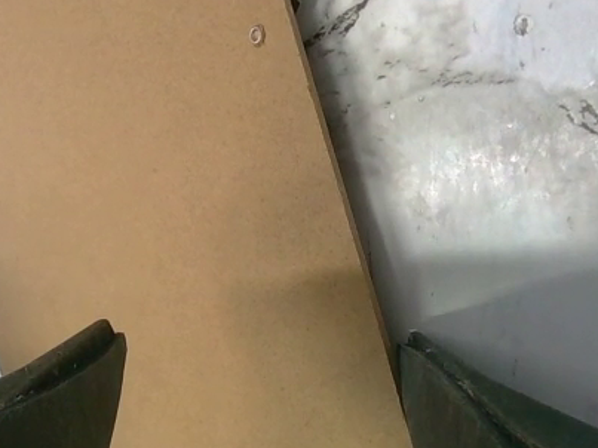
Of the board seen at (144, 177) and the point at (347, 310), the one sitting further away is the board seen at (144, 177).
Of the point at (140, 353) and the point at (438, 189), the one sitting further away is the point at (140, 353).
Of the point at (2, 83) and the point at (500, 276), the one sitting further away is the point at (2, 83).
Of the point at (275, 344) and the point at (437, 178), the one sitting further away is the point at (275, 344).
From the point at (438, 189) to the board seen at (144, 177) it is 11.1 cm.
